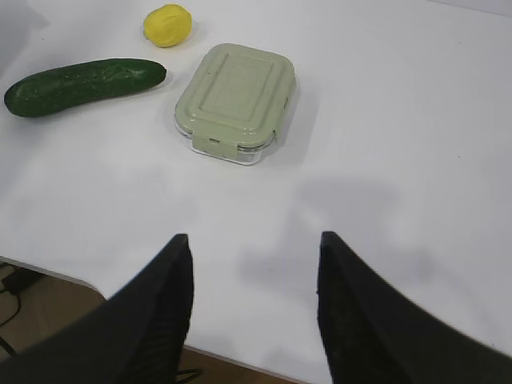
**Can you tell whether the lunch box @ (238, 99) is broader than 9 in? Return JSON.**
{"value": false}

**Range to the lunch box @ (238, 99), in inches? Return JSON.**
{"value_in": 15.3}

